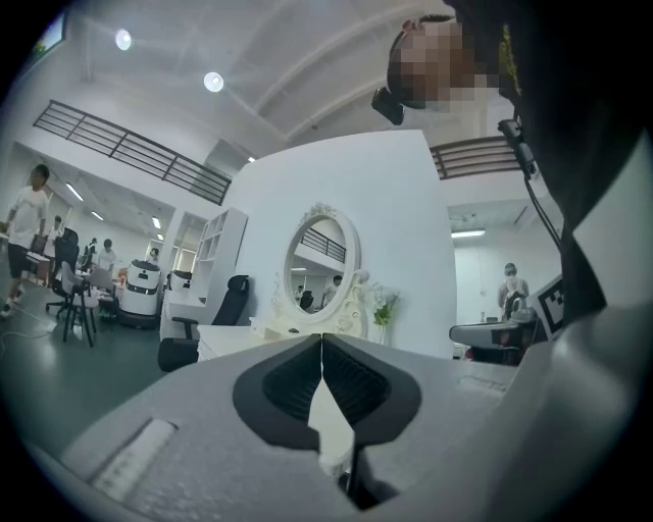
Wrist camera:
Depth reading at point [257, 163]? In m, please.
About 2.54 m.
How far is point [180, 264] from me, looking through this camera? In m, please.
3.21 m from the camera.
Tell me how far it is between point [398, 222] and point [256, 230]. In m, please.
Straight line: 1.39 m.
